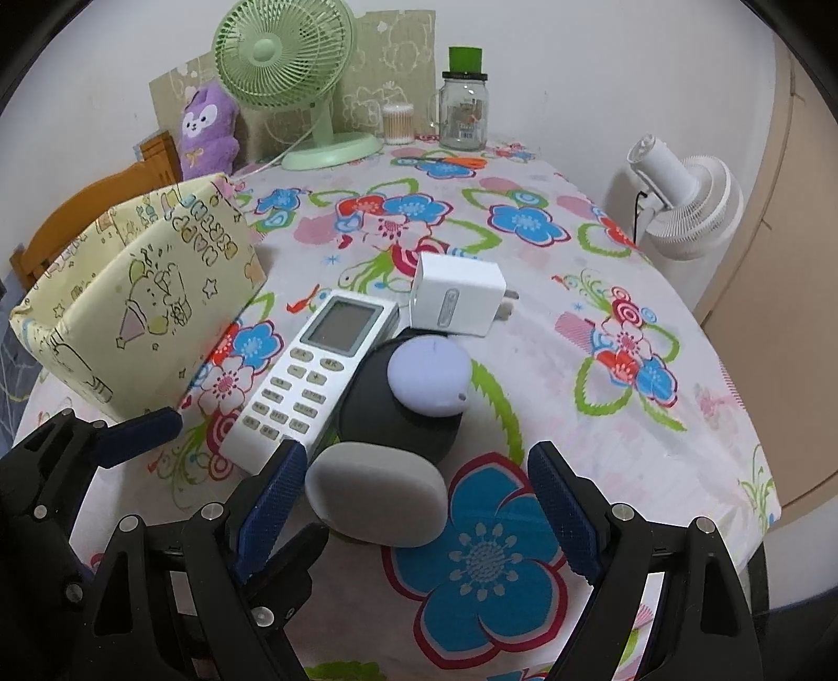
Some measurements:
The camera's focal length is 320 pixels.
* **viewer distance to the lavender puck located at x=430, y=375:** 14 cm
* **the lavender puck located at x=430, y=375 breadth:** 4 cm
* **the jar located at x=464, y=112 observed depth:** 39 cm
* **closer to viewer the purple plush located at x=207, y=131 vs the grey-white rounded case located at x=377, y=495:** the grey-white rounded case
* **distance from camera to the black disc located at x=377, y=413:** 14 cm
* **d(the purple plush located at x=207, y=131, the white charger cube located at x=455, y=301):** 58 cm
